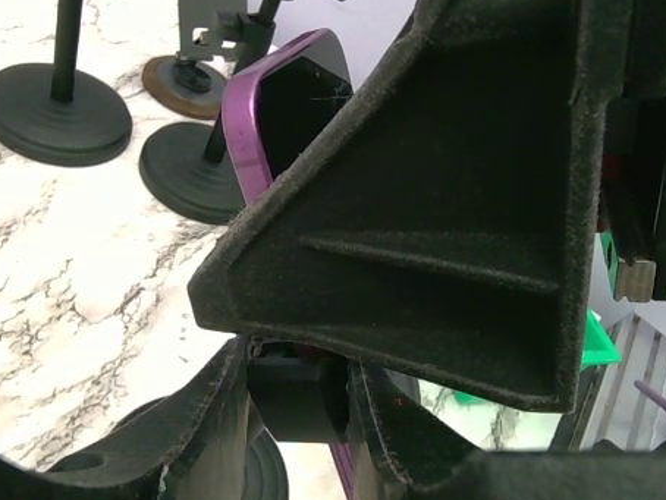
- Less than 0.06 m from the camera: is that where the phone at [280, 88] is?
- No.
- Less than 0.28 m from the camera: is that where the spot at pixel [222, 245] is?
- Yes.
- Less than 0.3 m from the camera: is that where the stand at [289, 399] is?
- Yes.
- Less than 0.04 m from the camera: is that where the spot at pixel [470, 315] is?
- No.
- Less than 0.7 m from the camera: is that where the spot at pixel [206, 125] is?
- Yes.
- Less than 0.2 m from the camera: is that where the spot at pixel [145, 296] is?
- No.
